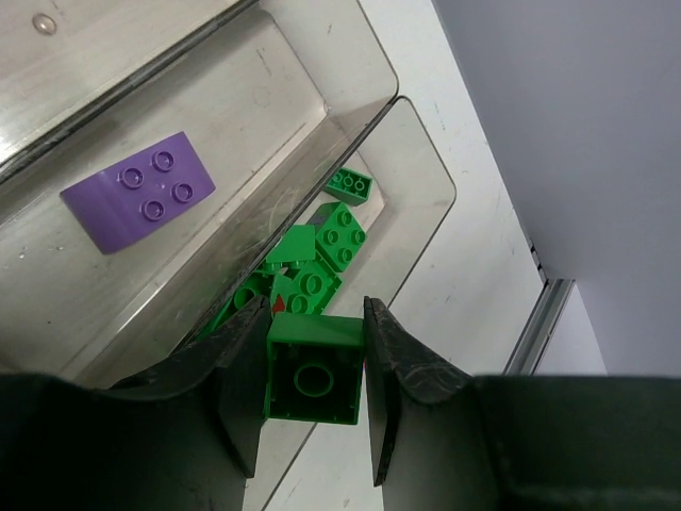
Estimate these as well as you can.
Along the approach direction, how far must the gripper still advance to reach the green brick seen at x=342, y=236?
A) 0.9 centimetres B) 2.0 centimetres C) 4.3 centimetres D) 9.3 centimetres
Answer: D
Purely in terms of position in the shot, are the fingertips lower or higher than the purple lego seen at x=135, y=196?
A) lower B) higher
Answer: A
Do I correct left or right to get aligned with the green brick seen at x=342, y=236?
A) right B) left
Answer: A
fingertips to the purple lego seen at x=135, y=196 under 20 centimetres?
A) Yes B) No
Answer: A
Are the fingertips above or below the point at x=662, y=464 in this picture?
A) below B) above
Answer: B
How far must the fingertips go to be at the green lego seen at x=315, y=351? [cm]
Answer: 1.9 centimetres
